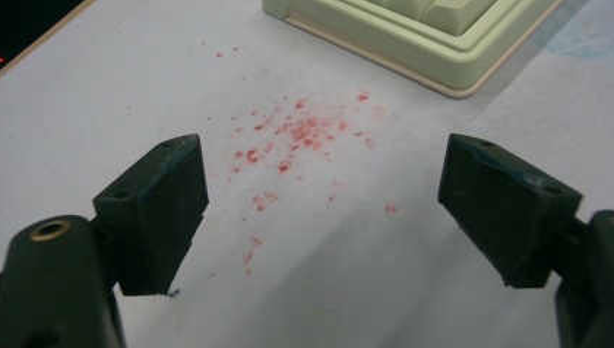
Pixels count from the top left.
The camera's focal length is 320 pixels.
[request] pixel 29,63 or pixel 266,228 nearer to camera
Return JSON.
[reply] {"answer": "pixel 266,228"}
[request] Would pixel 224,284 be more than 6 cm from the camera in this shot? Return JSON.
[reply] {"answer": true}
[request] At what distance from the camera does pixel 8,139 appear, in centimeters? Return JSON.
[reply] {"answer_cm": 25.3}
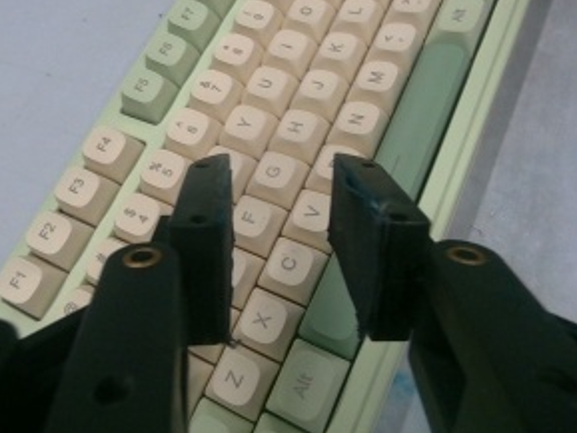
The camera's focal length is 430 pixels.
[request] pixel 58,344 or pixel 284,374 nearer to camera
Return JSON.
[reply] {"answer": "pixel 58,344"}
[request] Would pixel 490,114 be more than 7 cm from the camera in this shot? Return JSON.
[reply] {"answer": true}
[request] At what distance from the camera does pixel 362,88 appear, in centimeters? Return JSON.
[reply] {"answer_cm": 15.8}
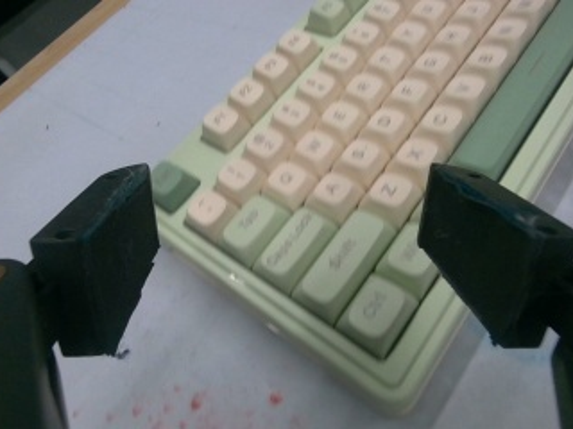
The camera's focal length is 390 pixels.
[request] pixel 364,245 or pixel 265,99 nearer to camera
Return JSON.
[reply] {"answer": "pixel 364,245"}
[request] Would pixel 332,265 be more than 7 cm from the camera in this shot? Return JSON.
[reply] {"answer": true}
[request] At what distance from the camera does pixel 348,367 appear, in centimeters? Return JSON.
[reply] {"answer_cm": 12.3}
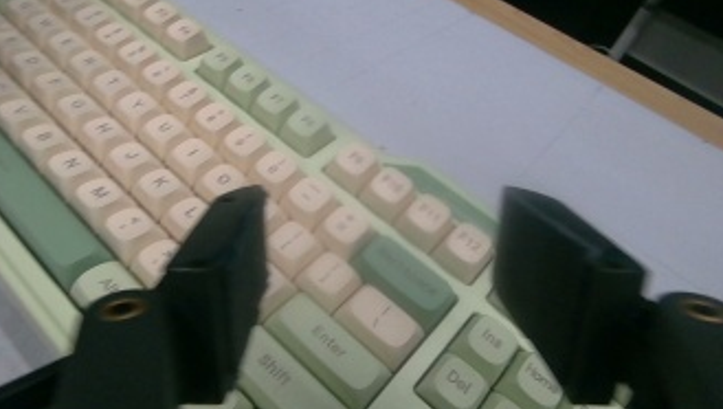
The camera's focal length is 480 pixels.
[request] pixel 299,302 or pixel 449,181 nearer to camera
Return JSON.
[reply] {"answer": "pixel 299,302"}
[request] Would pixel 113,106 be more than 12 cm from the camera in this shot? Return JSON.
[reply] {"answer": true}
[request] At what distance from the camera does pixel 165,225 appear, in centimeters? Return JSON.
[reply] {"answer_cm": 17.0}
